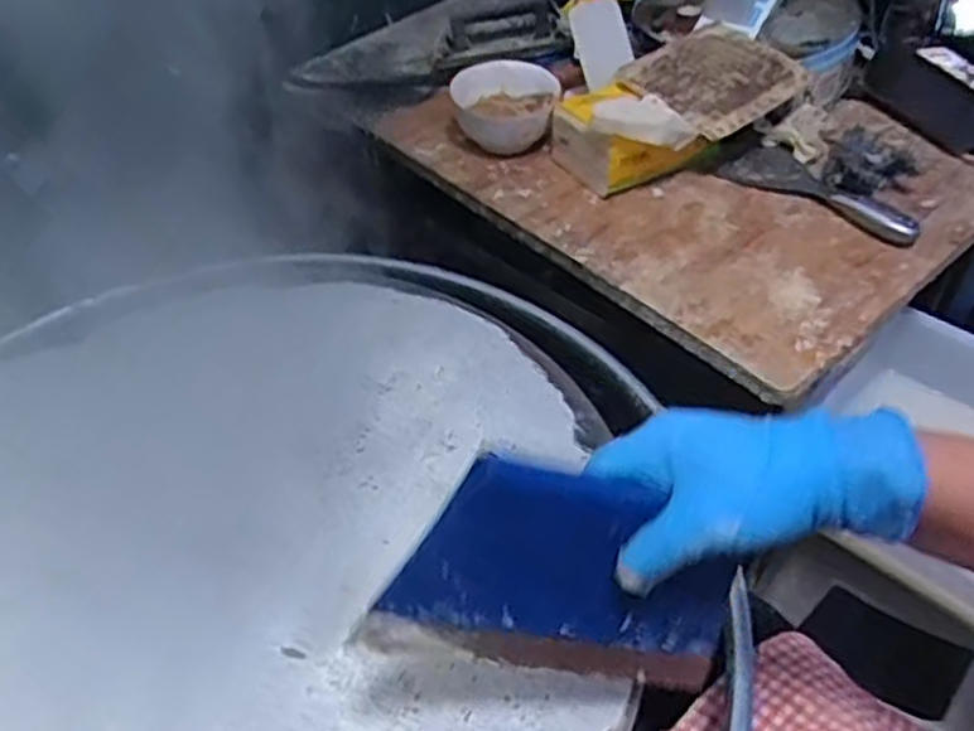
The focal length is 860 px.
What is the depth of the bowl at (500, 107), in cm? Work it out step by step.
Edges: (449, 93), (561, 93)
Physical size ≈ 12.4 cm
Size in pixels = 561 - 449 = 112 px
Depth = focal length × physical size / size in pixels = 860 × 12.4 / 112 = 95.2 cm
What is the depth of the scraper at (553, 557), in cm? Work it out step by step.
Edges: (406, 560), (723, 629)
Physical size ≈ 15.9 cm
Size in pixels = √((723 - 406)² + (629 - 560)²) = 324 px
Depth = focal length × physical size / size in pixels = 860 × 15.9 / 324 = 42.2 cm
